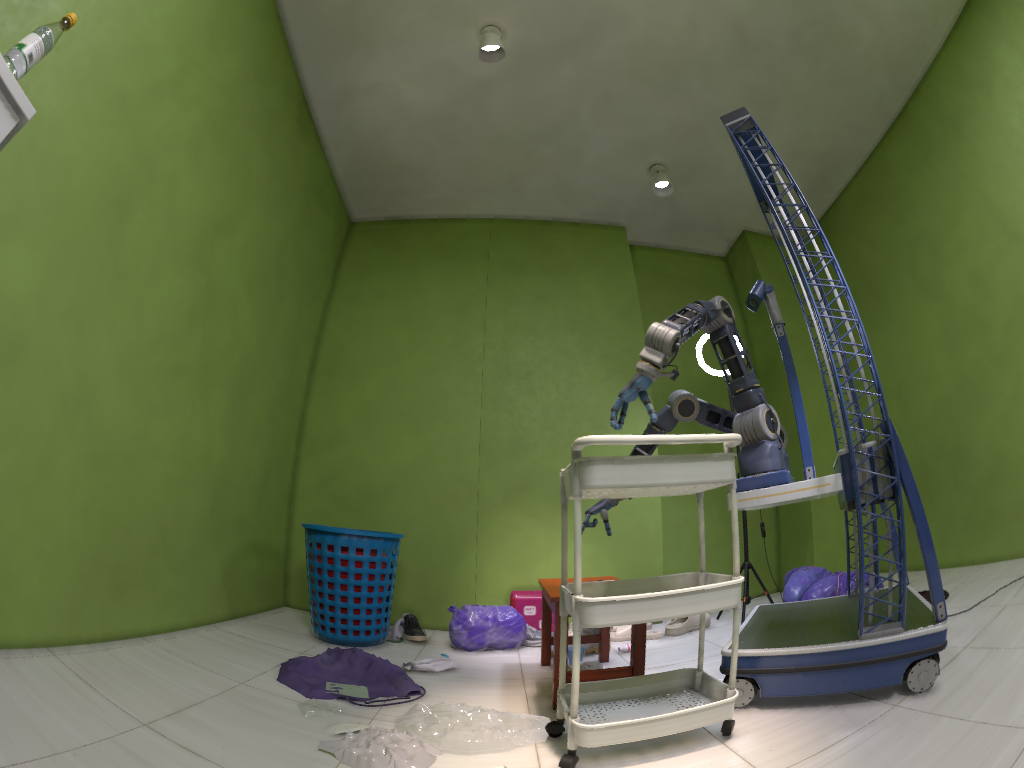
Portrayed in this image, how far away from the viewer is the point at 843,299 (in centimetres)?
212.9

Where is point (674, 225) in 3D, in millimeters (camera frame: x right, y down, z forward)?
(1206, -1176, 2618)

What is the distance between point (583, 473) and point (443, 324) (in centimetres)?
175.5

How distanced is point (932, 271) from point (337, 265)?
3820 millimetres

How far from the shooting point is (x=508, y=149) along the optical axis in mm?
2092

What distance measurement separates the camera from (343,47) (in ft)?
4.485

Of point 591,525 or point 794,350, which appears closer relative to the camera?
point 591,525

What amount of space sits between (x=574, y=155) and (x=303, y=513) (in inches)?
102.10

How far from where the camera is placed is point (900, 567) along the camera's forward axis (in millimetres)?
519

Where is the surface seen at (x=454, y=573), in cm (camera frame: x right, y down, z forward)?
(-28.7, 94.6, 181.4)

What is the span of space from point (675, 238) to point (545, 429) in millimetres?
1858

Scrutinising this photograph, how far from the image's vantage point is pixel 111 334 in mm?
733

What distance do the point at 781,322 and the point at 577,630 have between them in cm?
115.3

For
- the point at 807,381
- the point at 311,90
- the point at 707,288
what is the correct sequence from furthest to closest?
the point at 707,288 > the point at 807,381 > the point at 311,90

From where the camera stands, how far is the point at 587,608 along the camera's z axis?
2.096 ft

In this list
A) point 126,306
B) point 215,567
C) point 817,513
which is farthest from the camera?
point 817,513

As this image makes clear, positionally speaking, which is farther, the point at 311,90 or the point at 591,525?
the point at 311,90

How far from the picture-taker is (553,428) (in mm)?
2111

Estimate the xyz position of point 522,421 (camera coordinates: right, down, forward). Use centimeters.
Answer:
(5.6, 20.1, 212.0)

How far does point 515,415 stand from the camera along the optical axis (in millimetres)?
2131

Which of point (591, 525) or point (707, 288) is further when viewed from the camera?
point (707, 288)

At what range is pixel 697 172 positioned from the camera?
2.127 meters

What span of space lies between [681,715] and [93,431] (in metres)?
1.608
